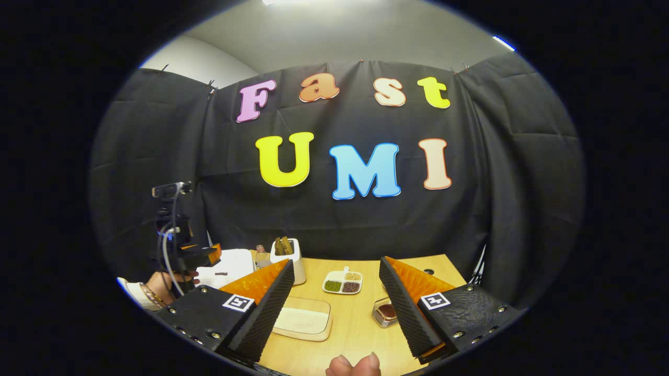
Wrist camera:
Which is nearer to the camera, would you say: point column 327, row 140 or the cooker @ column 232, row 263?
The cooker @ column 232, row 263.
Which is nearer to the camera, would you say: point column 268, row 207 or the holder @ column 295, row 255?
The holder @ column 295, row 255.
depth from camera for point column 282, row 90
Measure in meters.
0.756 m.
What's the distance between the cooker @ column 232, row 263 and the holder @ column 295, row 255 in meters?
0.278 m.
